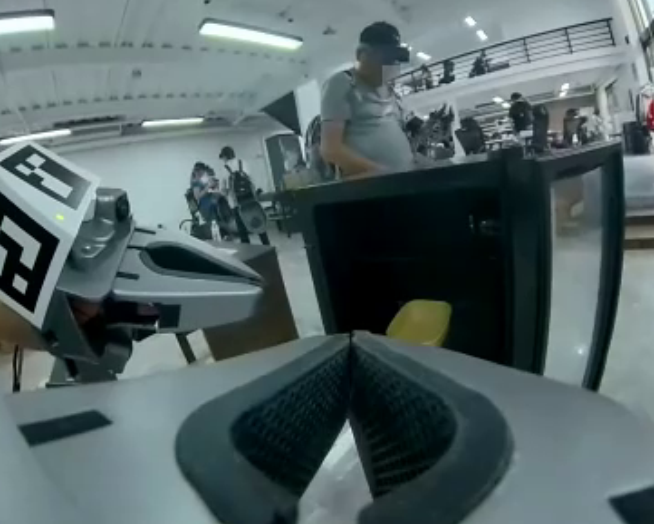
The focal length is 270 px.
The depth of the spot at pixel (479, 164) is 12 inches.
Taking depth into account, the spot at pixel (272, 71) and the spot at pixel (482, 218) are 180 inches apart.
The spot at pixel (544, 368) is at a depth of 13 inches.
